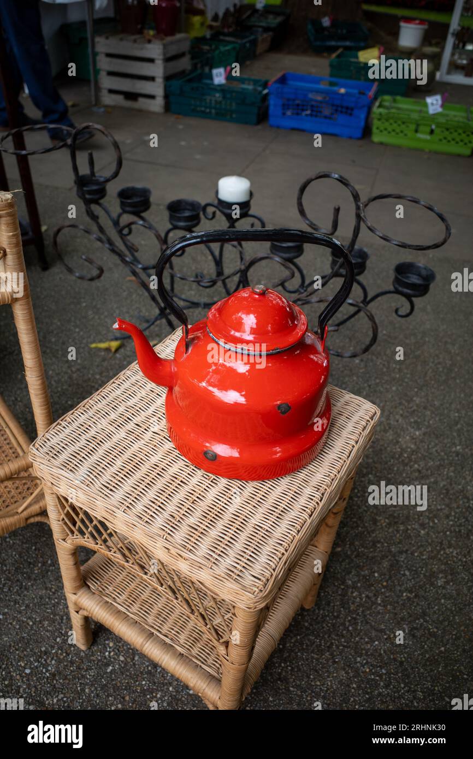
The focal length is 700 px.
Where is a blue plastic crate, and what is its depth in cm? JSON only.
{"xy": [320, 104], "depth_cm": 374.3}
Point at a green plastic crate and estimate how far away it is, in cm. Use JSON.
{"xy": [219, 98], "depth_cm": 389.7}
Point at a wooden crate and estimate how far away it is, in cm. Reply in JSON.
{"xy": [139, 68], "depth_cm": 386.0}
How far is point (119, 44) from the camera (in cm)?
375.9
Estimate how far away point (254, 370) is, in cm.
143.9
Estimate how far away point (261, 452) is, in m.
1.47
